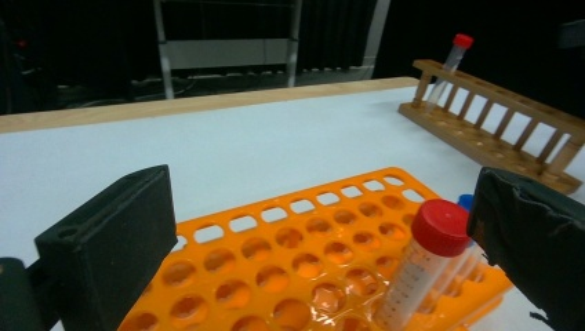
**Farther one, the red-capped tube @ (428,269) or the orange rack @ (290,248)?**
the orange rack

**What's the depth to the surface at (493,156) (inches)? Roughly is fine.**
approximately 15 inches

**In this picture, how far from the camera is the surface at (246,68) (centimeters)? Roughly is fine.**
approximately 232 centimeters

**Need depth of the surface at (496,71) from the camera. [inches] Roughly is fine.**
approximately 41 inches

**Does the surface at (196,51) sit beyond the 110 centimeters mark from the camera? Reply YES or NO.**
YES

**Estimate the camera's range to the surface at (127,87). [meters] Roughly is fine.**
approximately 1.54 meters

